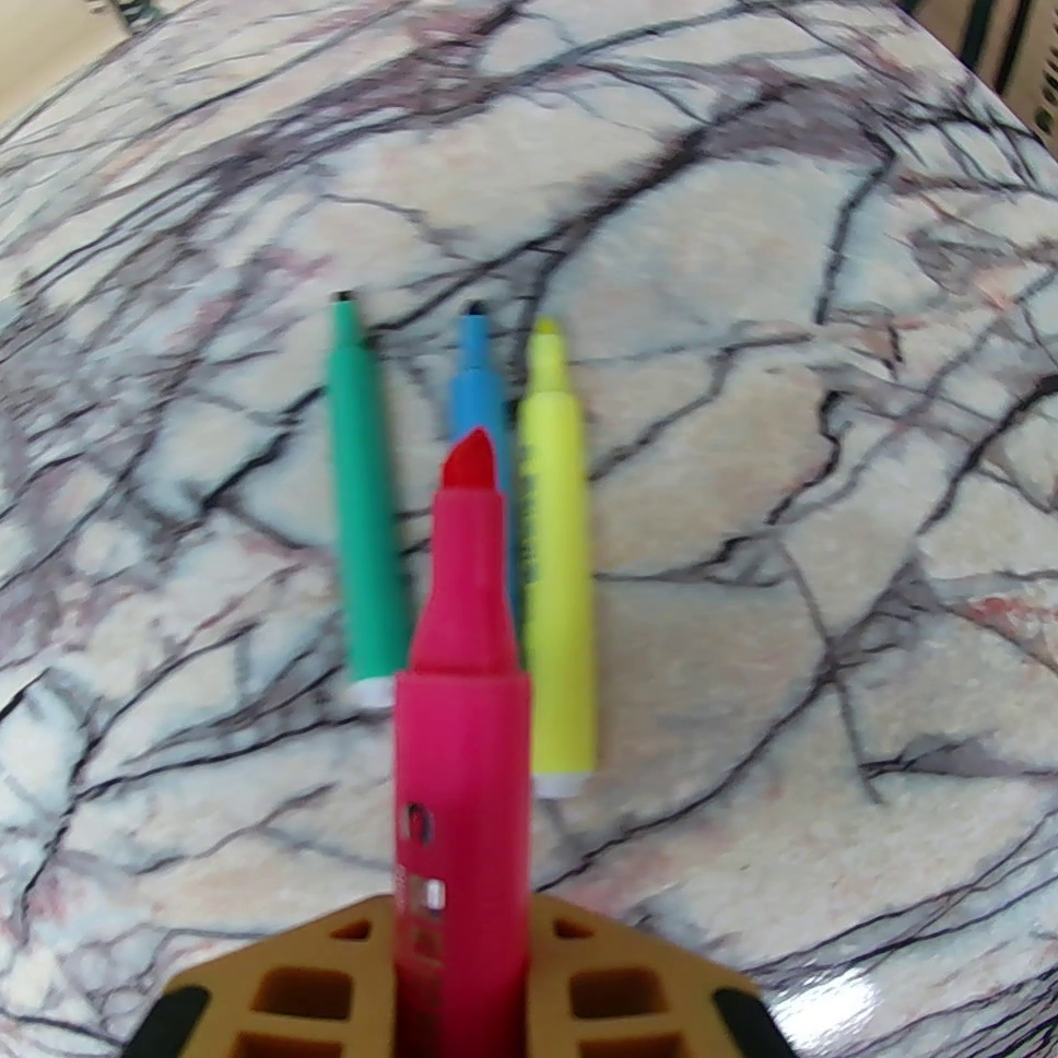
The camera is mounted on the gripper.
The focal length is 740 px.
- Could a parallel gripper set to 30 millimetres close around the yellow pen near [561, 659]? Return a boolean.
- True
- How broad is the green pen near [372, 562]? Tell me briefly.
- Best guess: 15 millimetres.
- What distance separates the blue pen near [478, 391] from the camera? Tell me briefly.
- 189 millimetres, roughly.
